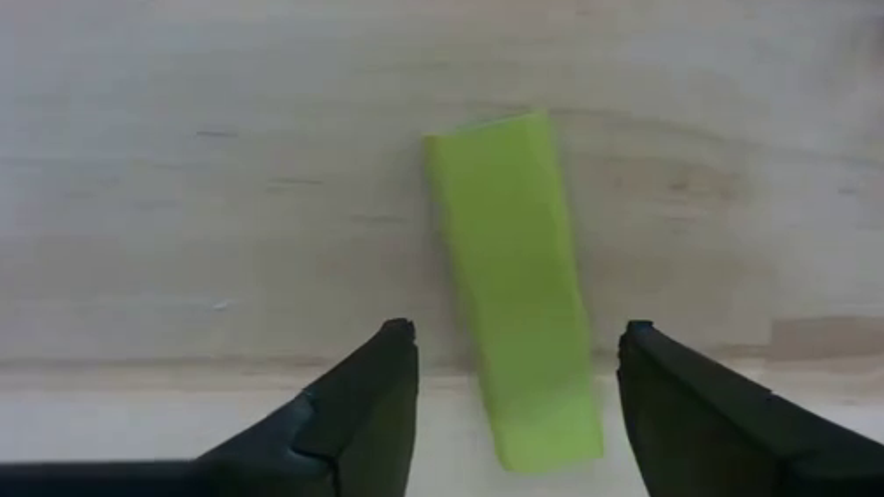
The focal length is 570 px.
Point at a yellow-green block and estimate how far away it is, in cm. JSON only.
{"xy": [491, 160], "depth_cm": 10.8}
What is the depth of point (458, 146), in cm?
10.7
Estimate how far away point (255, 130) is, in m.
0.120
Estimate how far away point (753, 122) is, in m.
0.117
